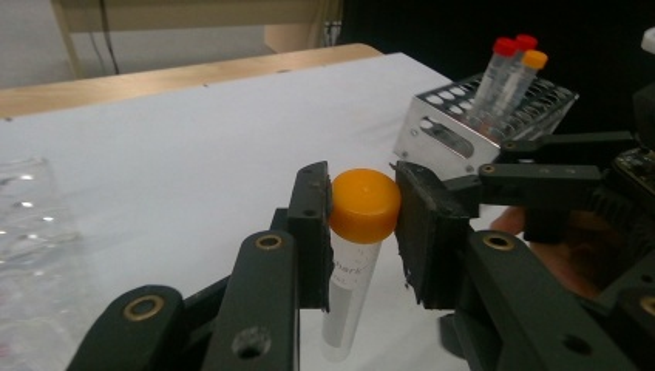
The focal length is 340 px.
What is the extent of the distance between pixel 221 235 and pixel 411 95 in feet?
1.241

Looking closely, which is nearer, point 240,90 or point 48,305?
point 48,305

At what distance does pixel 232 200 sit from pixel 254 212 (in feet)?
0.078

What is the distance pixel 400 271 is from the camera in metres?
0.273

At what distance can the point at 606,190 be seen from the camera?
0.140 meters

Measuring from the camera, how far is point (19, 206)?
6.94 inches

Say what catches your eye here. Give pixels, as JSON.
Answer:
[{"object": "orange-capped tube", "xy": [356, 258]}]

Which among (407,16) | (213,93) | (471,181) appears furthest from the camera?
(407,16)

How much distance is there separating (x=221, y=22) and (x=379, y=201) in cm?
165.5

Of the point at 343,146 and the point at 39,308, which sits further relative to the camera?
the point at 343,146

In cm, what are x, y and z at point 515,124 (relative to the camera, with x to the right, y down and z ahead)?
(19.1, -6.2, 33.9)

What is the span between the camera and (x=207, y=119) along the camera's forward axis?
0.381 m

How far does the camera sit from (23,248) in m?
0.162

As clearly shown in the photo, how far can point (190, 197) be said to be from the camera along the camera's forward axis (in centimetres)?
29.3

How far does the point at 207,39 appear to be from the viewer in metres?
2.163

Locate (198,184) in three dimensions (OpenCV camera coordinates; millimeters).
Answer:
(-117, -1, 305)

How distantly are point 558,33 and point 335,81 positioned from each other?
28.12 inches

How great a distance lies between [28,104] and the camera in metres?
0.374
